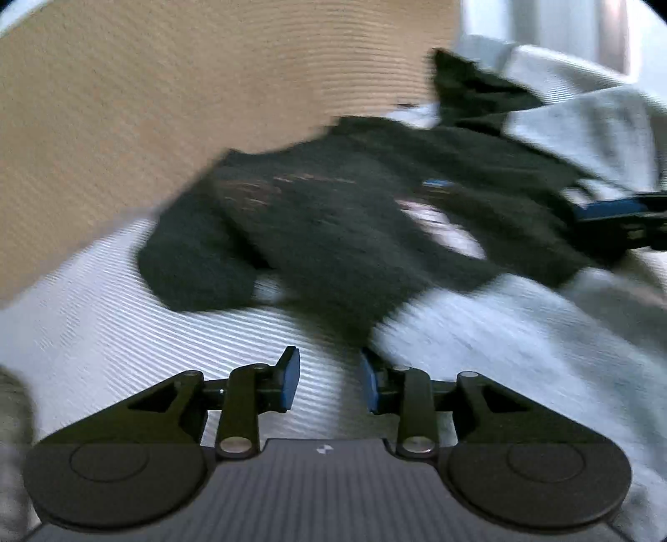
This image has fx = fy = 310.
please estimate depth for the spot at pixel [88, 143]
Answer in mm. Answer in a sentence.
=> In this image, the depth of the spot at pixel [88, 143] is roughly 293 millimetres.
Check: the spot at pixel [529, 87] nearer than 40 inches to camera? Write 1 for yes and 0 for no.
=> 1
